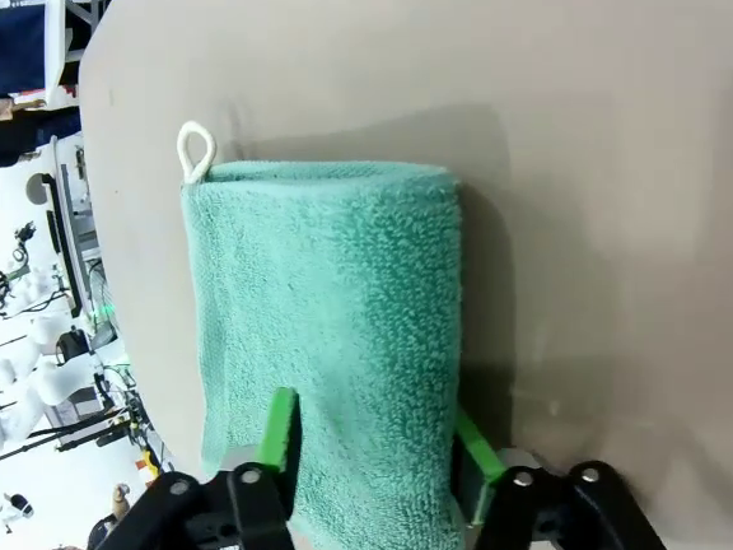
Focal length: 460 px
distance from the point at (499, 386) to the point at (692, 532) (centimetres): 7.3
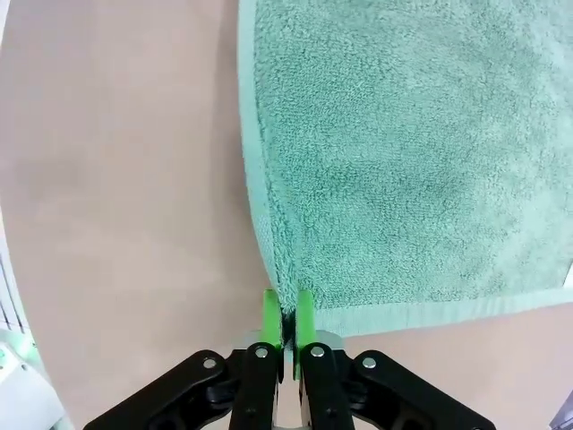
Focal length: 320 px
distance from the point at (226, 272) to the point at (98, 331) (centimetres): 9.7
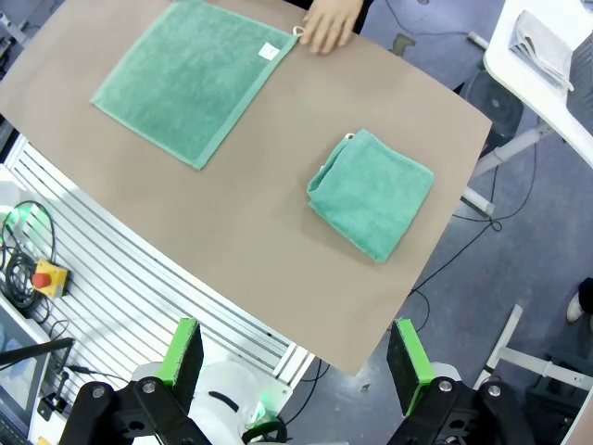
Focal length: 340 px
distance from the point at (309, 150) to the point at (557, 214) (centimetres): 170.4
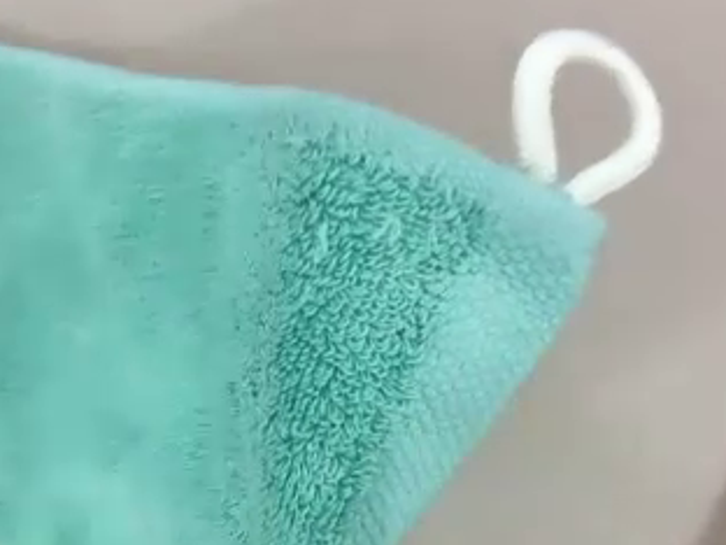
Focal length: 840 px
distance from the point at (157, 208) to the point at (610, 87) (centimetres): 15.9
